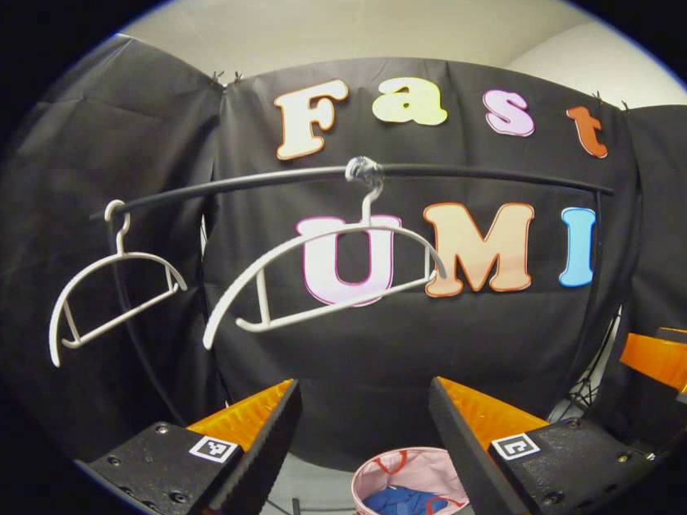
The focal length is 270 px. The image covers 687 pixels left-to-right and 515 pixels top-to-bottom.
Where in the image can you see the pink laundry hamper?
(405, 469)

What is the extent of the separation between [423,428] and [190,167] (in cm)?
129.4

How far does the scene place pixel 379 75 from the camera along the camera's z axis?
0.71 m

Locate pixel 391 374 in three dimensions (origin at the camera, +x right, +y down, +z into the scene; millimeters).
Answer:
(143, 406, 719)

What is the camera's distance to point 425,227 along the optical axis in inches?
27.70

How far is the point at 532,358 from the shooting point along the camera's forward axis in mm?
619

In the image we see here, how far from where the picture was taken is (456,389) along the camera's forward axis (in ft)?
0.38

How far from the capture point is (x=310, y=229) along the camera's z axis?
0.80m

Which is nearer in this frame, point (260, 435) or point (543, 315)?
point (260, 435)

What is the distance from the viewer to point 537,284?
0.63 meters

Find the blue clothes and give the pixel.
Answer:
(405, 503)

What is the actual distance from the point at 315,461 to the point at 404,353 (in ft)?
2.54

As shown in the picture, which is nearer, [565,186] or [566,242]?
[565,186]

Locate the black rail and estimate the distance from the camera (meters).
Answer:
[479,174], 0.304 meters

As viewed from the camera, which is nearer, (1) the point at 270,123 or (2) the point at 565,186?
(2) the point at 565,186

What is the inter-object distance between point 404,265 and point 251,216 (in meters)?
0.52

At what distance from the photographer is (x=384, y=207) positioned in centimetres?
74.0

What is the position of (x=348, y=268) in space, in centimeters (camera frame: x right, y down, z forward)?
(1.4, 3.7, 77.4)

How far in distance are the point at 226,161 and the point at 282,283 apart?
1.771 ft

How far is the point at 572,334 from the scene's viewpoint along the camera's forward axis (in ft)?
1.83
